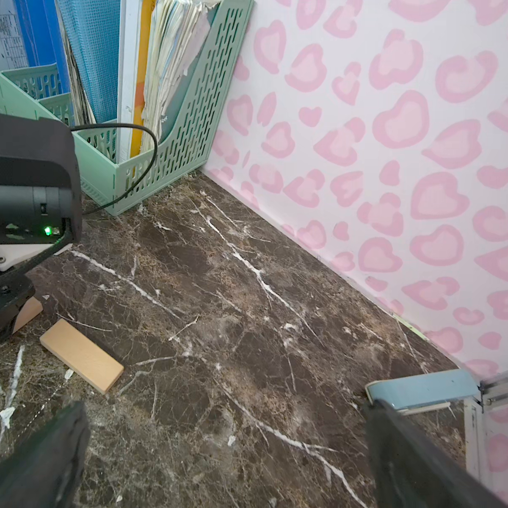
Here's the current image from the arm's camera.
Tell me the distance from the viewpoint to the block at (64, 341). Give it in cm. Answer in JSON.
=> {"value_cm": 30.9}
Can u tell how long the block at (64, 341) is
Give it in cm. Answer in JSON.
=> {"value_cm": 9.2}
